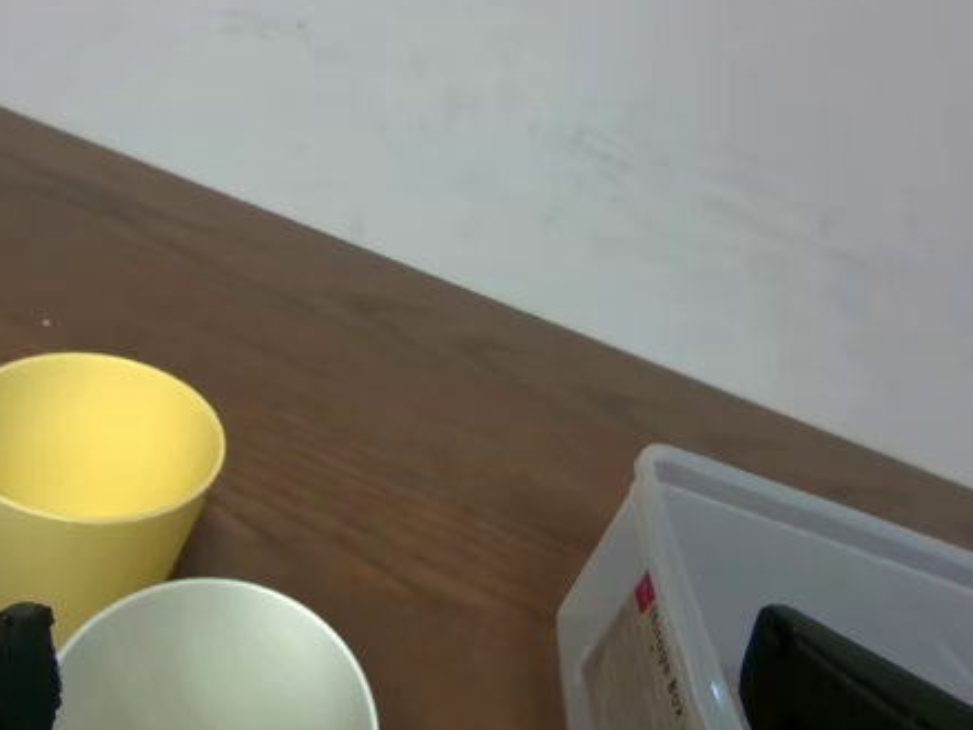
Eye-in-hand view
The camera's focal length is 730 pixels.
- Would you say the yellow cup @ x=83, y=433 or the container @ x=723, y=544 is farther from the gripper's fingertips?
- the container
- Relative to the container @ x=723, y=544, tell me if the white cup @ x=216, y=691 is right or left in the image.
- left
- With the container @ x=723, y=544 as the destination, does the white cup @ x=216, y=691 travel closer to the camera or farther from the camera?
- farther
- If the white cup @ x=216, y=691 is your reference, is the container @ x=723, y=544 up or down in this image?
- up
